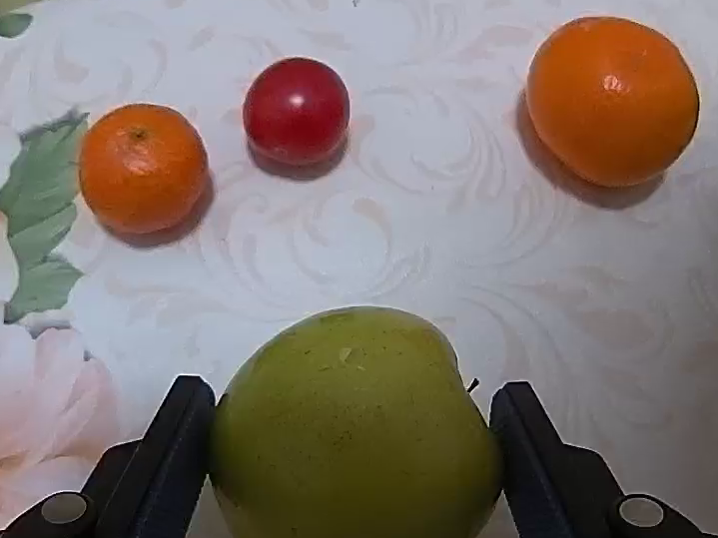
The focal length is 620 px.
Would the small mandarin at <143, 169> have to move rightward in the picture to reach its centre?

Yes.

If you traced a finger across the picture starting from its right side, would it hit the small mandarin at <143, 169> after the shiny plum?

Yes.

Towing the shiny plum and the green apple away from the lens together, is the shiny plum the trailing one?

No.

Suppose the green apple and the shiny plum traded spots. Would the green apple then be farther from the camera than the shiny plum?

Yes.

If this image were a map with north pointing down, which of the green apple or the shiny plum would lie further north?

The green apple.

